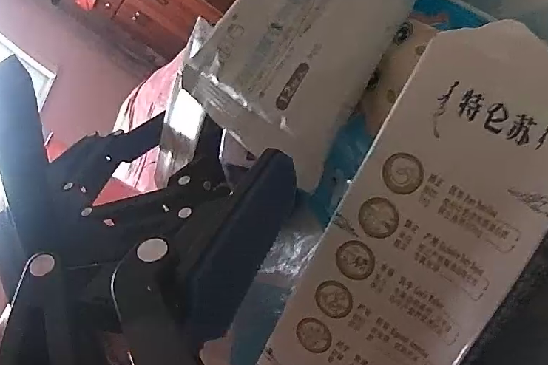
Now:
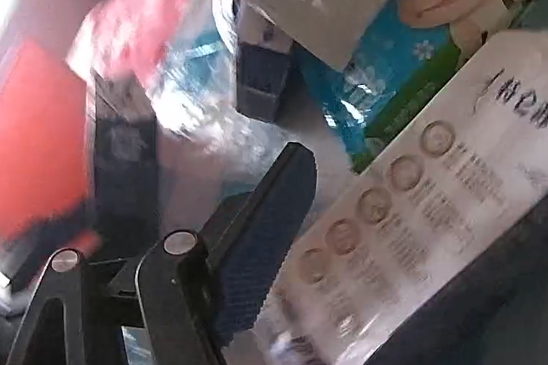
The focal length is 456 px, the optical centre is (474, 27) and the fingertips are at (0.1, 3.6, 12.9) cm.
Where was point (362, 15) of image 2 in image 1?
[329, 132]
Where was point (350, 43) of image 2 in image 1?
[317, 165]
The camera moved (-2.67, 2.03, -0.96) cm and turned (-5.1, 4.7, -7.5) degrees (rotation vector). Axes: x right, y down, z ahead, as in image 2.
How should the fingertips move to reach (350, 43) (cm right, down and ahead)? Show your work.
In image 1: (317, 165)
Lens distortion: too large to triangulate
Estimated depth ≈ 14.7 cm
Right of the camera = (x − centre x) × depth ÷ focal length = (350 − 474) × 14.7 ÷ 456 = -4.0 cm
Down from the camera = (y − centre y) × depth ÷ focal length = (43 − 27) × 14.7 ÷ 456 = 0.5 cm
From the fingertips = (right, down, depth) − fingertips = (-4.0, 0.5, 14.7) − (0.1, 3.6, 12.9) = (-4.1, -3.1, 1.8) cm
If I closed now, would that point be between the fingertips? no
